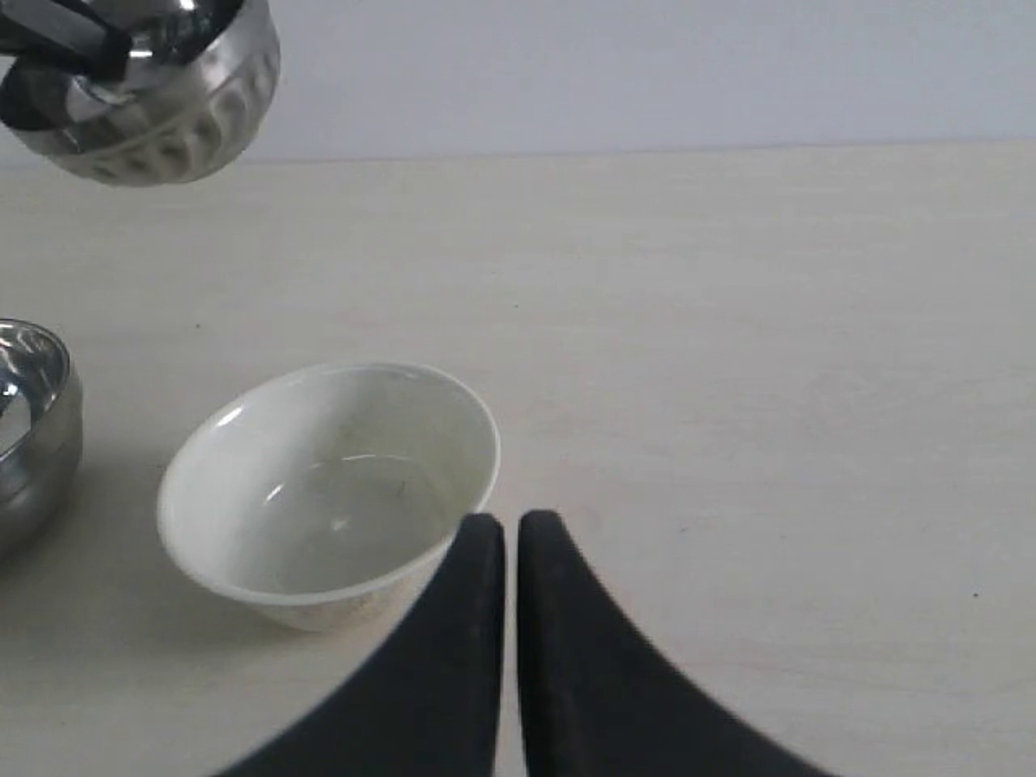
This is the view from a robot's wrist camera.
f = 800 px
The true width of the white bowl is 12 cm.
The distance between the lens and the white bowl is 36 cm.
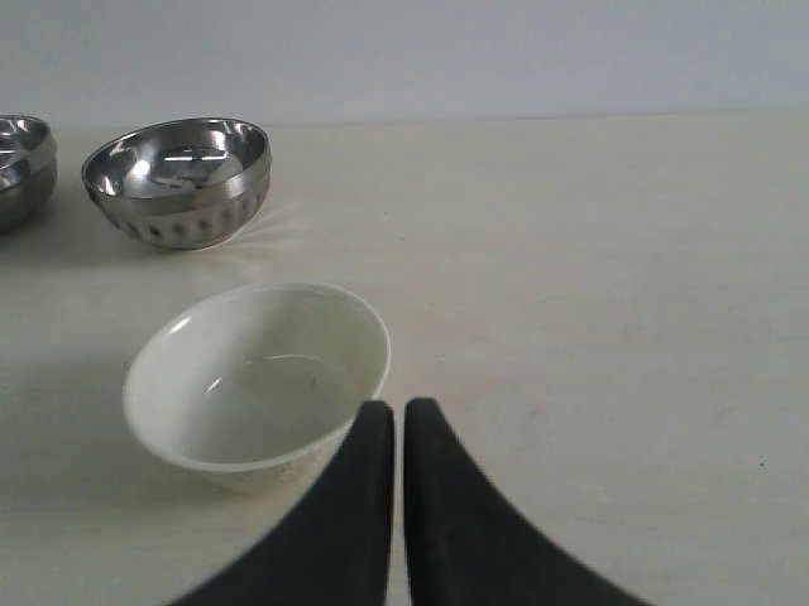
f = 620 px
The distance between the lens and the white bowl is 36 cm.
